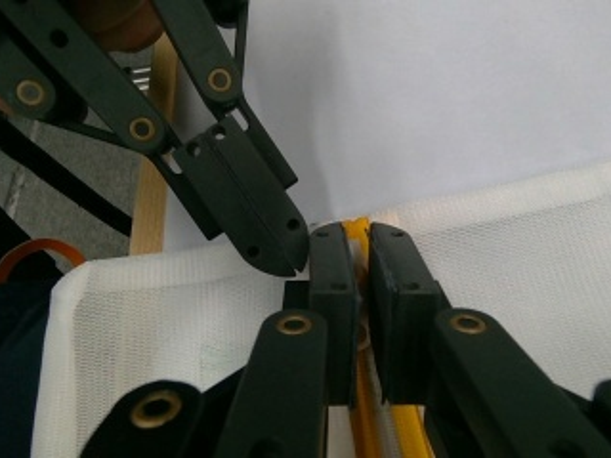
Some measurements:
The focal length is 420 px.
Question: Does the zipper seen at (358, 231) fall at a range of less than 10 inches from the camera?
Answer: yes

Question: Give me the range from the camera to the surface at (485, 18).
Answer: 6.1 inches

Question: Is the surface at (258, 165) less than 2 inches out from the lens?
Answer: no

Question: I need to know which of the surface at (207, 52) and the surface at (306, 50) is farther from the camera.
Answer: the surface at (306, 50)

